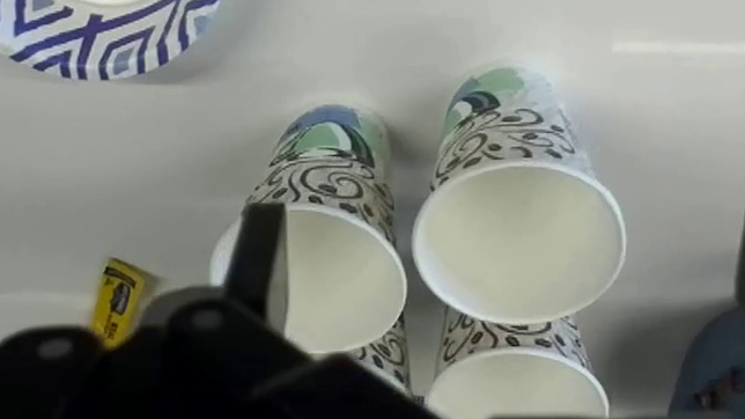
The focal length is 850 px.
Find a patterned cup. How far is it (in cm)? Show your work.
Pixel: (510, 366)
Endpoints: (437, 366), (597, 380)
Apparent span = √((597 - 437)² + (380 - 366)²) = 161 px
Real span ≈ 7.4 cm
Distance = focal length · real span / apparent span = 850 · 7.4 / 161 = 39.1 cm
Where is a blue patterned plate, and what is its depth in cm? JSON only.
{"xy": [83, 36], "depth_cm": 42.7}
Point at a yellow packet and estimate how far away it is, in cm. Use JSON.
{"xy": [125, 285], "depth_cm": 53.1}
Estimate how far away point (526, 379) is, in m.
0.395
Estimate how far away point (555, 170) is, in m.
0.349
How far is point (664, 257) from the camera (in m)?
0.491
